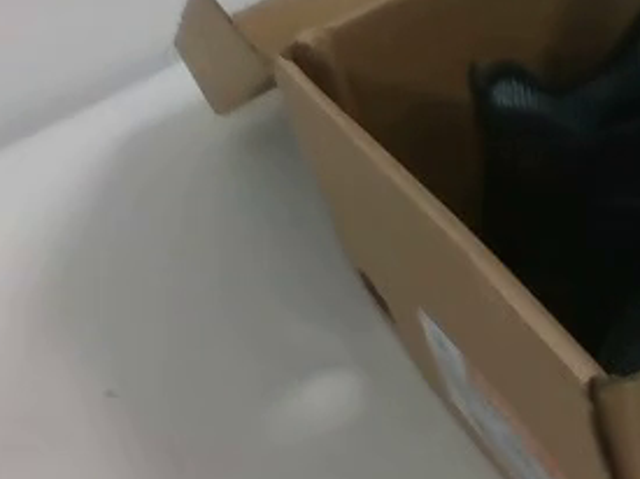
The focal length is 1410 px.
Going straight from the surface at column 231, row 73 to the surface at column 596, row 291 covers 18.0 cm.
The picture puts the surface at column 508, row 435 at a depth of 43.3 cm.
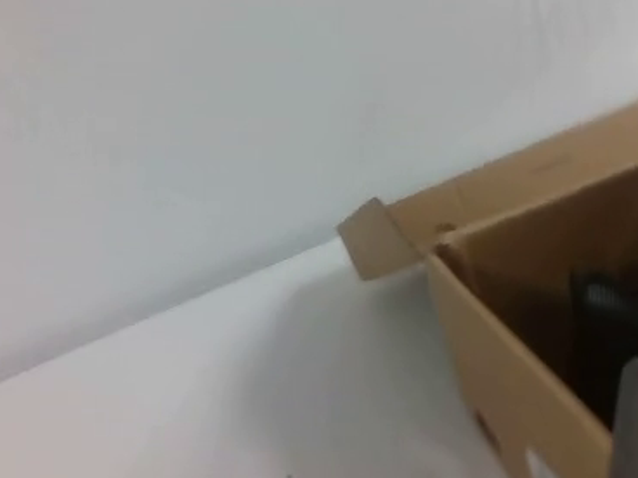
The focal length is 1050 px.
Going straight from the surface at column 397, row 329 to the surface at column 139, row 123 covers 21.8 cm.
The picture puts the surface at column 78, row 298 at a depth of 75.2 cm.
